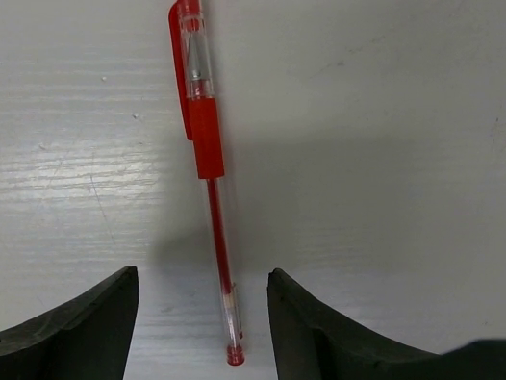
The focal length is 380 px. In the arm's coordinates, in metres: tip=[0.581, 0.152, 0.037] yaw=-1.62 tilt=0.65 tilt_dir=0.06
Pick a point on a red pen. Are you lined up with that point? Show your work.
Red pen: at (187, 28)
Where the gripper would land if it went straight down: (204, 267)
Gap right in the image ~ -0.004 m
Gap up in the image ~ 0.091 m
Image right, in the arm's axes = (cos(yaw), sin(yaw)) = (cos(-1.62), sin(-1.62)) = (-0.049, -0.999)
Image up, in the arm's axes = (-sin(yaw), cos(yaw)) = (0.999, -0.049)
Move = gap right * image right + gap up * image up = -0.004 * (-0.049, -0.999) + 0.091 * (0.999, -0.049) = (0.091, 0.000) m
Target = tip + move = (0.581, 0.152) + (0.091, 0.000) = (0.672, 0.152) m
Distance to move = sqrt(0.091**2 + 0.000**2) = 0.091 m
Lined up (within 0.02 m)? 0.091 >= 0.02, so no
